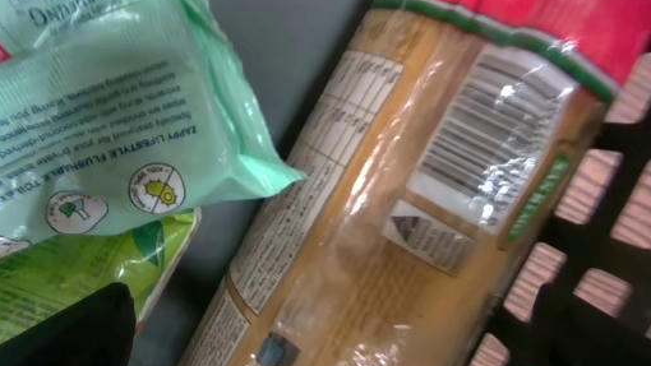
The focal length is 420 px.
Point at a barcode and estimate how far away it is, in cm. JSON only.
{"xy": [495, 129], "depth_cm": 11.1}
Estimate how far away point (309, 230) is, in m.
0.118
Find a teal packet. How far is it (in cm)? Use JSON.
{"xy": [133, 112], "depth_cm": 9.0}
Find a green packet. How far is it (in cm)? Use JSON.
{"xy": [8, 295], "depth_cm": 10.3}
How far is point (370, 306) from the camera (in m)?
0.116
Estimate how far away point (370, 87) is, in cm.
12.0
